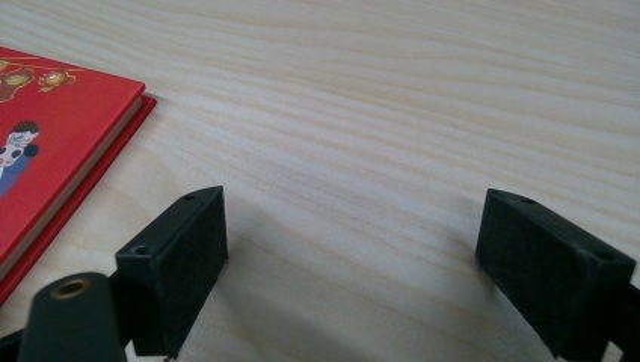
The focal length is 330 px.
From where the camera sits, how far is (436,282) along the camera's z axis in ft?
0.320

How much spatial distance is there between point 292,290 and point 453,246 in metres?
0.052

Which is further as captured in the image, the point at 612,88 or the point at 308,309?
the point at 612,88

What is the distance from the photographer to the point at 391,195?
0.367 feet

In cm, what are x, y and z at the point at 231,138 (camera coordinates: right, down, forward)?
(-3.3, -1.7, 12.4)

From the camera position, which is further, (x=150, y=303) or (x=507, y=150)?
(x=507, y=150)

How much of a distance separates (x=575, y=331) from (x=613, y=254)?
16mm

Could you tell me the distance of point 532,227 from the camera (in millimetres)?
70

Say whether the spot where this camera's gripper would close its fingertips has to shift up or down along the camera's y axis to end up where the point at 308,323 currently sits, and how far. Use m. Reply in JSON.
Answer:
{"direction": "down", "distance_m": 0.032}

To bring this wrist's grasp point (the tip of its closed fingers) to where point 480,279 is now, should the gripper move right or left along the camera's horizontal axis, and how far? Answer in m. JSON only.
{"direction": "right", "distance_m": 0.040}

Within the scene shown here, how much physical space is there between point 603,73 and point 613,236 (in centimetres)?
8.0

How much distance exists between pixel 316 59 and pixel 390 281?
0.325ft

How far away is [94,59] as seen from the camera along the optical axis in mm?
145

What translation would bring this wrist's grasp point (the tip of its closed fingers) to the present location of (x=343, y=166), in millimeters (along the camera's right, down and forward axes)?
(0, -14, 5)

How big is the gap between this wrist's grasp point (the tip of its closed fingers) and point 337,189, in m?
0.006

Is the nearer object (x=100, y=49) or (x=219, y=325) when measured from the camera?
(x=219, y=325)

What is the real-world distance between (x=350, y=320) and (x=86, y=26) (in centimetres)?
17.8

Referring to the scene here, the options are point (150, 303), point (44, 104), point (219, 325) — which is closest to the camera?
point (150, 303)

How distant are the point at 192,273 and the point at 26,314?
0.204 feet

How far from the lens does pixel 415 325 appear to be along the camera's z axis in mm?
92

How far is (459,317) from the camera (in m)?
0.093

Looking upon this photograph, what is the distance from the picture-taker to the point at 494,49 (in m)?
0.149

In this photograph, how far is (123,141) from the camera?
121 mm

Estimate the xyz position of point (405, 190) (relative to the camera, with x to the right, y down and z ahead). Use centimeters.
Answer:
(3.0, 0.3, 11.3)

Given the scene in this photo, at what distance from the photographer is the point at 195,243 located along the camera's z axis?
0.072 meters

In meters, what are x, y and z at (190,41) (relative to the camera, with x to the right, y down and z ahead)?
(-0.059, -0.065, 0.151)

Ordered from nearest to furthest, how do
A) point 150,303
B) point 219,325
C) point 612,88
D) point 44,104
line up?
1. point 150,303
2. point 219,325
3. point 44,104
4. point 612,88
